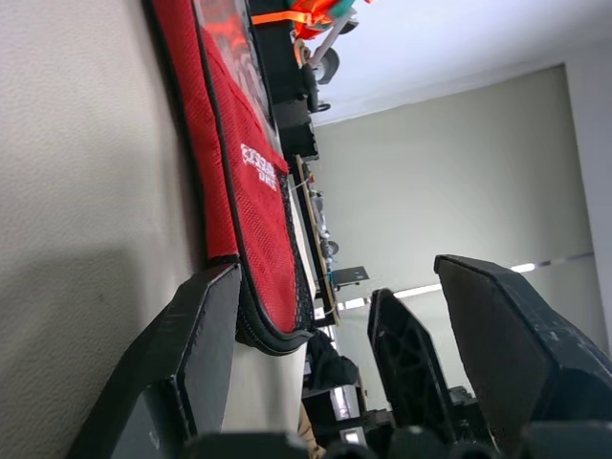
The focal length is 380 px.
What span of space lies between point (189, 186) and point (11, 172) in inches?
2.87

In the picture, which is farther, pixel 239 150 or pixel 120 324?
pixel 239 150

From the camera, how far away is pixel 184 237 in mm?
120

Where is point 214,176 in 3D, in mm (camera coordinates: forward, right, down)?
(130, -32, -19)

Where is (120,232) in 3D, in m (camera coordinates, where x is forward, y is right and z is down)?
(0.087, -0.043, 0.000)

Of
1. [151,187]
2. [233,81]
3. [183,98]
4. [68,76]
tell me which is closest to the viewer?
[68,76]

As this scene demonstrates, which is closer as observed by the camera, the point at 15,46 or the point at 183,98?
the point at 15,46

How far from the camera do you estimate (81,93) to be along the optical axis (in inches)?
3.35

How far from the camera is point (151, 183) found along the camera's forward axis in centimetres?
10.8

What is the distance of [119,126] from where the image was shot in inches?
3.85

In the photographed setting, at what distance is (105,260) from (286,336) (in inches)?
3.06

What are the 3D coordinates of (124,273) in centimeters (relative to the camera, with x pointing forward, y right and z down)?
(8.4, -4.0, 1.0)

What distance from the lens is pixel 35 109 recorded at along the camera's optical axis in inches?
2.76

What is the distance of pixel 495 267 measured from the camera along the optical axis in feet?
0.274

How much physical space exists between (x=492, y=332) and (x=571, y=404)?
0.019 meters

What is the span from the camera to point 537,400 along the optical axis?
0.063 metres

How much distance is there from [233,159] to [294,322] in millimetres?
71

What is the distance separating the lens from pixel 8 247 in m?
0.058

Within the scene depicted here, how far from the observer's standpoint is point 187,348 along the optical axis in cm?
6.6

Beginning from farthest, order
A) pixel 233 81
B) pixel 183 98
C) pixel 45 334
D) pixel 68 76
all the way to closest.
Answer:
pixel 233 81 > pixel 183 98 > pixel 68 76 > pixel 45 334

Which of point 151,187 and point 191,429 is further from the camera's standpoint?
point 151,187

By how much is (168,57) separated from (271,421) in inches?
6.48

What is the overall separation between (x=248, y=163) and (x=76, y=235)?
9.4cm
